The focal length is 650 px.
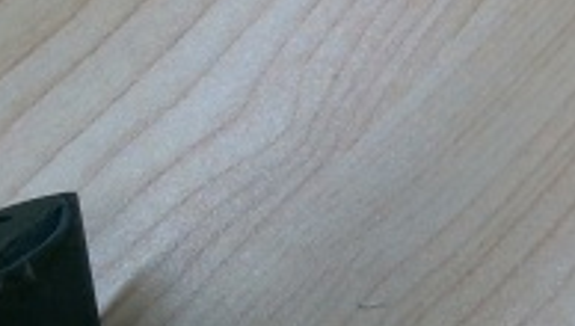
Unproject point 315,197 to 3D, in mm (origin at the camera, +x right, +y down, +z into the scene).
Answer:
(5, 6, 104)

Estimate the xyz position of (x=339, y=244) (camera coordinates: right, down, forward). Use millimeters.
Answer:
(8, 13, 100)

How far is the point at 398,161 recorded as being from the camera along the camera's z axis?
10.6 cm

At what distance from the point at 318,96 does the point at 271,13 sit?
0.021 m

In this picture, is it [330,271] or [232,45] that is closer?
[330,271]

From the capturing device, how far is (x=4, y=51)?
0.124m

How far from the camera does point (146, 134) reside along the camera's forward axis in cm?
11.3

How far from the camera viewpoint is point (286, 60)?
118mm

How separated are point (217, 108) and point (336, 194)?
0.026 meters

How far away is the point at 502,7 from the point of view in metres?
0.120

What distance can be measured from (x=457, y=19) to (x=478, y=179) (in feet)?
0.109

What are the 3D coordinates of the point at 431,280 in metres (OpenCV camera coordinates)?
(0.022, 0.018, 0.095)

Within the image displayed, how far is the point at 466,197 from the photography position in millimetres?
102

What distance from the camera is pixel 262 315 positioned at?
0.095 m

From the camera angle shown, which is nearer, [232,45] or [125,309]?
[125,309]

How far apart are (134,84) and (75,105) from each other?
11 millimetres

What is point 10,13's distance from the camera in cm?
12.9

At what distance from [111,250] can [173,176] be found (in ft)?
0.051

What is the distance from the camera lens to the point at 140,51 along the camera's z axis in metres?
0.122

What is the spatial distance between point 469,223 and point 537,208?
0.011 meters
